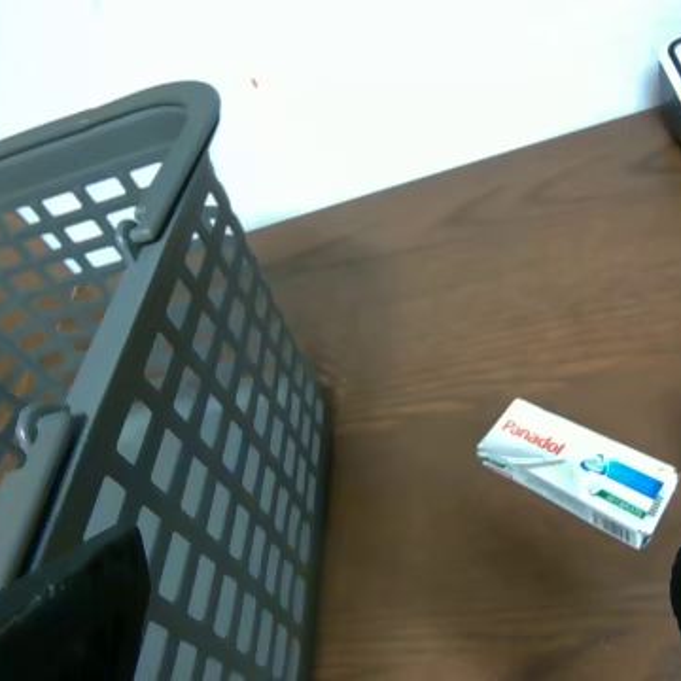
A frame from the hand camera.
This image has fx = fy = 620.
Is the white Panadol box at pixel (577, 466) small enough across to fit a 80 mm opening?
yes
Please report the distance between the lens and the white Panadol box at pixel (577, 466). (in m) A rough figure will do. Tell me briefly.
The distance between the lens and the white Panadol box at pixel (577, 466) is 0.39 m.
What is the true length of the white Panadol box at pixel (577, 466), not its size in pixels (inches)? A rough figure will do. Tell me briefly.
Along its longest axis, the white Panadol box at pixel (577, 466) measures 5 in.
